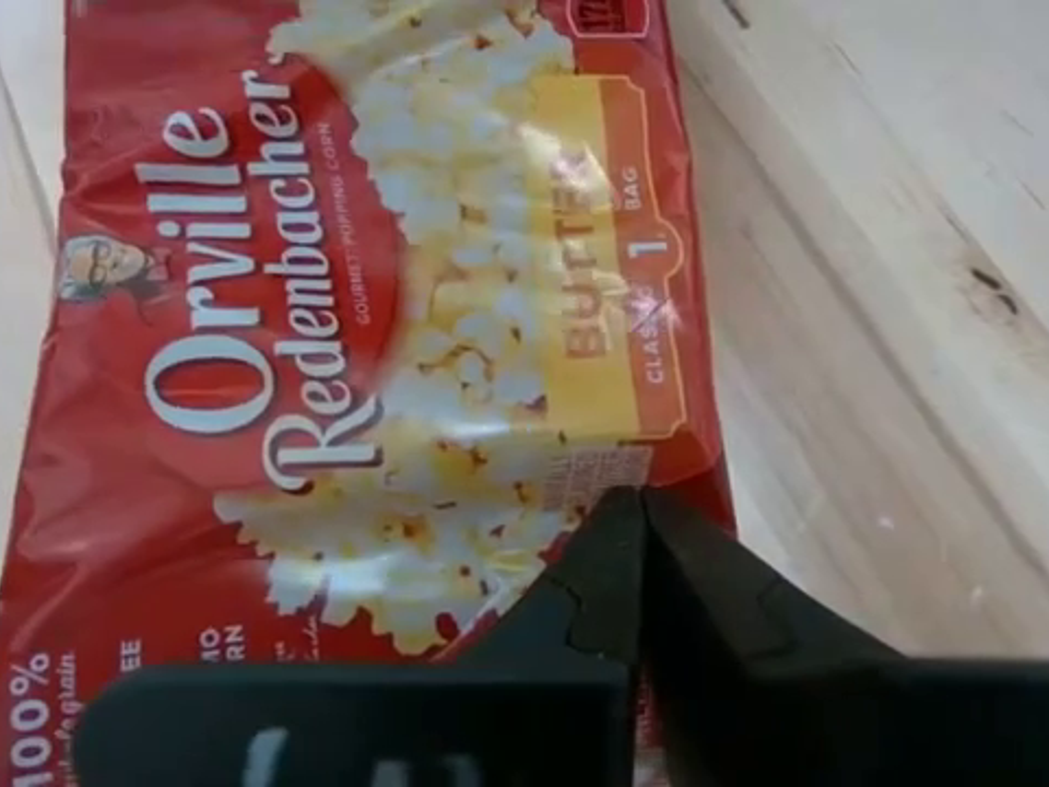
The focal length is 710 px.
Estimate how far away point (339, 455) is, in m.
0.10
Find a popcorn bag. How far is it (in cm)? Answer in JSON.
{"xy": [374, 350], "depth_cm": 10.1}
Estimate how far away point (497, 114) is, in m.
0.11
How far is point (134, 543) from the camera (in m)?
0.09
